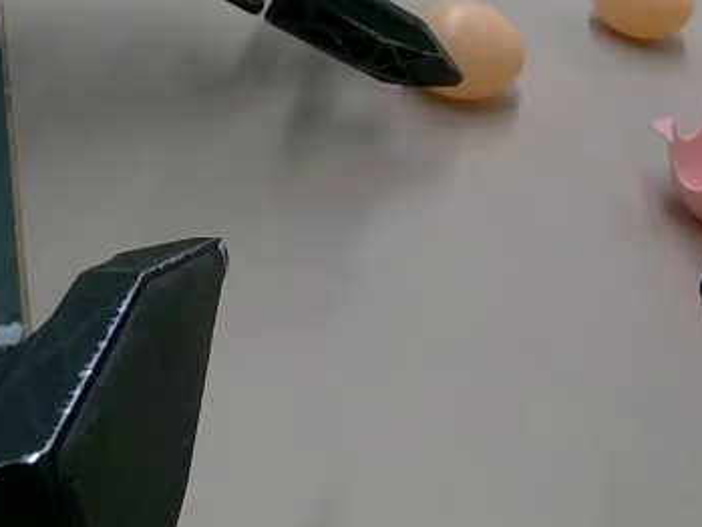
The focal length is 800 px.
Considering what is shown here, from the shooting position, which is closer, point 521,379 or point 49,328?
point 49,328

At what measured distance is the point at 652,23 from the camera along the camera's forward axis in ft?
1.162

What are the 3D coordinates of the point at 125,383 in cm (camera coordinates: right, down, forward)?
(-1.9, 1.0, 7.0)

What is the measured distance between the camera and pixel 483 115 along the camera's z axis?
322 millimetres

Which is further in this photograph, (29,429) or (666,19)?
(666,19)

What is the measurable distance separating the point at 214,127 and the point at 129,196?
0.047 m

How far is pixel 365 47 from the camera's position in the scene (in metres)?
0.280

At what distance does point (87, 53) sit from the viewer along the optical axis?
1.067 ft

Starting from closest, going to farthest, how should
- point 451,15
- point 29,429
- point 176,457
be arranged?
point 29,429
point 176,457
point 451,15

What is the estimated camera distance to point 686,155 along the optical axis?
0.282 m

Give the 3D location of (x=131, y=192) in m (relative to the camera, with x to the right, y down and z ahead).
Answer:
(-0.074, -0.025, 0.275)

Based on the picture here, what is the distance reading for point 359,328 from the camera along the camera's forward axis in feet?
0.788

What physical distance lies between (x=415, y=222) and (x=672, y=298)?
0.090 m

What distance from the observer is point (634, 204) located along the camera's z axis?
0.948ft

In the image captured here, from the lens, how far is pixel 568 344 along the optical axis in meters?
0.241

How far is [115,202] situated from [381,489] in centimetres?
13.4

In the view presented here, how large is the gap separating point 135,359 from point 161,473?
0.014 meters

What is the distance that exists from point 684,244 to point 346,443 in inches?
5.73

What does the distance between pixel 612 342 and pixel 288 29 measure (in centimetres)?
15.3

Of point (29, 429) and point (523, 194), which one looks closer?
point (29, 429)

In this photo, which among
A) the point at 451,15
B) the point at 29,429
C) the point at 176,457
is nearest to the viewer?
the point at 29,429

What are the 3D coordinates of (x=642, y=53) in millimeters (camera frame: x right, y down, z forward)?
(139, -101, 365)

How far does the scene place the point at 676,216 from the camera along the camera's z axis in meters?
0.285
